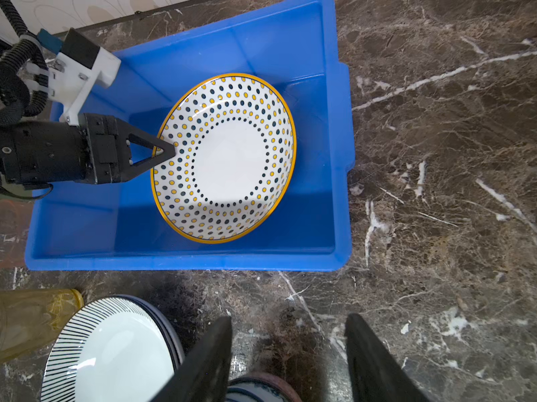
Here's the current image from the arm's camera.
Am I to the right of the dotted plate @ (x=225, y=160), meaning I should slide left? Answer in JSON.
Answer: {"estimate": true}
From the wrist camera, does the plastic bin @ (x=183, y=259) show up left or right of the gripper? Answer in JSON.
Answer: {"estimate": "left"}
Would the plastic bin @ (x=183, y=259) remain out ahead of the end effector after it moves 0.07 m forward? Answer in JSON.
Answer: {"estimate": true}
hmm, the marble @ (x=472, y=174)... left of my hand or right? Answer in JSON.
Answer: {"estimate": "right"}
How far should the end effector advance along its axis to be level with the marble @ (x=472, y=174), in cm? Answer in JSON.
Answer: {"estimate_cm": 16.4}
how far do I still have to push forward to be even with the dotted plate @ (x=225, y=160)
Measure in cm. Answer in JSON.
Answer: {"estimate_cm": 23.3}
